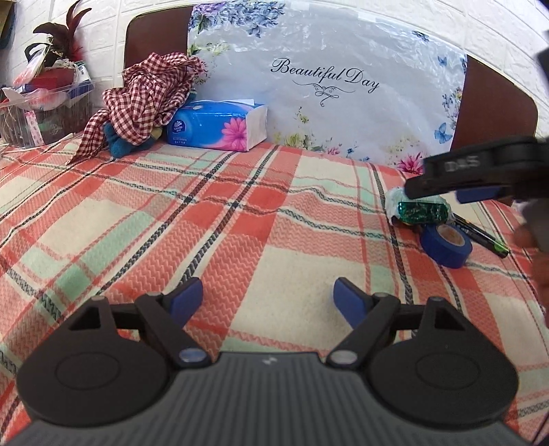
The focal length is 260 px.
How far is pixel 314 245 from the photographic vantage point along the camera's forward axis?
20.3 centimetres

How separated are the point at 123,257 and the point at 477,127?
54.7 cm

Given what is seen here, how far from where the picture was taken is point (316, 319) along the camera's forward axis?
0.14 m

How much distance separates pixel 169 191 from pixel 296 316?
0.595ft

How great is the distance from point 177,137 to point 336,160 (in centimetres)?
24.8

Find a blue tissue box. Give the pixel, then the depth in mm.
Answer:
[220, 125], 341 mm

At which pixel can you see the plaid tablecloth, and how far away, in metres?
(275,223), 0.220 metres

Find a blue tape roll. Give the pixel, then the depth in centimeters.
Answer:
(446, 245), 19.4 centimeters

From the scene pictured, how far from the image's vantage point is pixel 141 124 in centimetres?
29.5

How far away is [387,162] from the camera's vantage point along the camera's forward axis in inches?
15.96

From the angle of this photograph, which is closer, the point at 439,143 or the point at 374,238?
the point at 374,238

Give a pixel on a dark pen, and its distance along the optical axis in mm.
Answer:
(480,237), 229 mm

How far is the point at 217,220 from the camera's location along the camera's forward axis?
0.22 meters

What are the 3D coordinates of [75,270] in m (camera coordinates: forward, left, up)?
(0.137, 0.131, -0.034)

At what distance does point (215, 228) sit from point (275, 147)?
23.3 centimetres

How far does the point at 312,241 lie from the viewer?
208 millimetres

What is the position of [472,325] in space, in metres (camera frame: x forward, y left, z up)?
(0.061, -0.070, -0.036)

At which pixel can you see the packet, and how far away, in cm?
(422, 211), 21.4 cm

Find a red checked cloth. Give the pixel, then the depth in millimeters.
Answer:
[151,93], 294 millimeters

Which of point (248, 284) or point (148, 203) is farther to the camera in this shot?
point (148, 203)

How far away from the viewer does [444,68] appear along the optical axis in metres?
0.29

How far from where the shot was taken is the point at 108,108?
279 mm

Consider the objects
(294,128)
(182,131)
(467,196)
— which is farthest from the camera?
(294,128)
